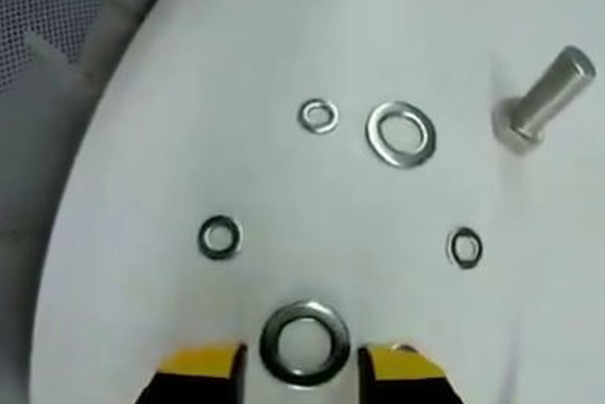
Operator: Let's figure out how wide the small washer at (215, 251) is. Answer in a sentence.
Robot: Edge to edge, the small washer at (215, 251) spans 0.7 in.
